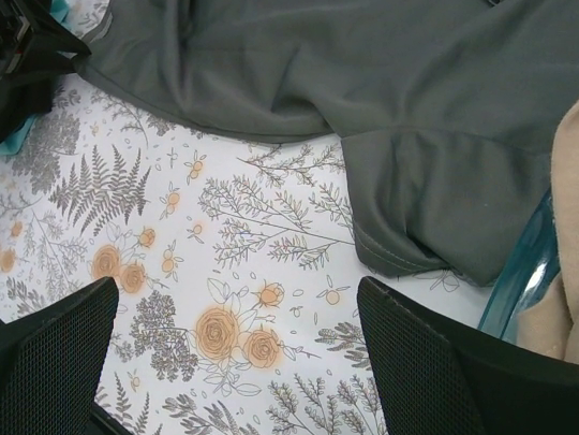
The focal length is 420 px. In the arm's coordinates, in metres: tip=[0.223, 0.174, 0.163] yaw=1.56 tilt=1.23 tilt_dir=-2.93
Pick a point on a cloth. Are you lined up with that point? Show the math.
Cloth: pixel (551, 327)
Going straight down, the gripper lands at: (362, 319)
Error right in the picture ≈ 0.093 m
Error up in the picture ≈ -0.014 m
Picture right, in the arm's axes = (cos(yaw), sin(yaw)) = (cos(1.56), sin(1.56)) = (0.011, 1.000)
Picture up, in the arm's axes = (-sin(yaw), cos(yaw)) = (-1.000, 0.011)
Move = error right × picture right + error up × picture up = 0.093 × (0.011, 1.000) + (-0.014) × (-1.000, 0.011) = (0.015, 0.093) m
Goal = tip + move = (0.223, 0.174) + (0.015, 0.093) = (0.238, 0.267) m
Distance to move = √(0.015² + 0.093²) = 0.094 m
Lined up (within 0.02 m)? 0.094 ≥ 0.02, so no
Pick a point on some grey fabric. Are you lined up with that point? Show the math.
Grey fabric: pixel (446, 88)
Going straight down, the gripper lands at: (362, 319)
Error right in the picture ≈ 0.069 m
Error up in the picture ≈ 0.144 m
Picture right, in the arm's axes = (cos(yaw), sin(yaw)) = (cos(1.56), sin(1.56)) = (0.011, 1.000)
Picture up, in the arm's axes = (-sin(yaw), cos(yaw)) = (-1.000, 0.011)
Move = error right × picture right + error up × picture up = 0.069 × (0.011, 1.000) + 0.144 × (-1.000, 0.011) = (-0.143, 0.071) m
Goal = tip + move = (0.223, 0.174) + (-0.143, 0.071) = (0.080, 0.245) m
Distance to move = √((-0.143)² + 0.071²) = 0.160 m
Lined up (within 0.02 m)? 0.160 ≥ 0.02, so no
